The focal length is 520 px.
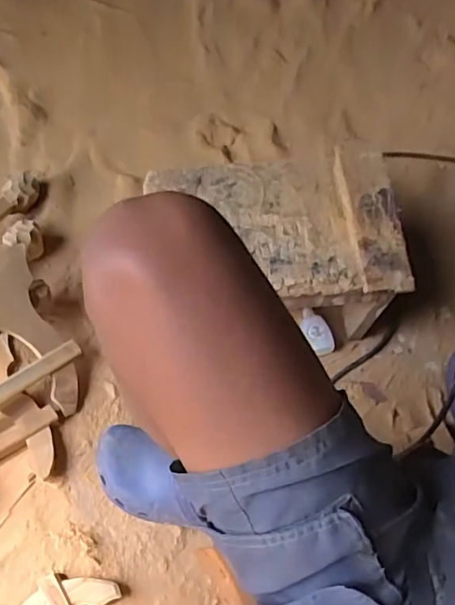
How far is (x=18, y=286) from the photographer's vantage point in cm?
73.3

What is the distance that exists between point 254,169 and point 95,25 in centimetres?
57.9

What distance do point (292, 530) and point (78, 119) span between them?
863mm

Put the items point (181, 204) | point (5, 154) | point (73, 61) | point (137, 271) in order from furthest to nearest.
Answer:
point (73, 61), point (5, 154), point (181, 204), point (137, 271)

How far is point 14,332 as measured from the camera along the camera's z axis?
27.86 inches

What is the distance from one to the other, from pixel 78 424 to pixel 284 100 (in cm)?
74.7

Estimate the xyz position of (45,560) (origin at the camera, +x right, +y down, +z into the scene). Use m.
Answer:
(-0.245, 0.349, 0.615)

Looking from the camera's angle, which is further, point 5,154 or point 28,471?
point 5,154

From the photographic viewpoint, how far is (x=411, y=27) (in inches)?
48.53

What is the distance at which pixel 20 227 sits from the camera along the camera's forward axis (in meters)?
0.821

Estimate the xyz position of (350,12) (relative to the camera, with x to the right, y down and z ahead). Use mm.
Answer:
(209, -510, 1210)

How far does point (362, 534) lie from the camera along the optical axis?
1.080 ft

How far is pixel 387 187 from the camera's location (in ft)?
2.607

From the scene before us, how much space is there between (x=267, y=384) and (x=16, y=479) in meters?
0.509

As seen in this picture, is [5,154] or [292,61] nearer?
[5,154]

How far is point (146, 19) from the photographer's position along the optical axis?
117.8 cm

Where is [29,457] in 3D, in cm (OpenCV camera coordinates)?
(-28.0, 21.7, 67.0)

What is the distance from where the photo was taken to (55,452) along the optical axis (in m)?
0.685

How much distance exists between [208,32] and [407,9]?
384mm

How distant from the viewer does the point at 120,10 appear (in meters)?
1.165

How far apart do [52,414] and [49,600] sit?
0.260 m

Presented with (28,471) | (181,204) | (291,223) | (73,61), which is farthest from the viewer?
(73,61)
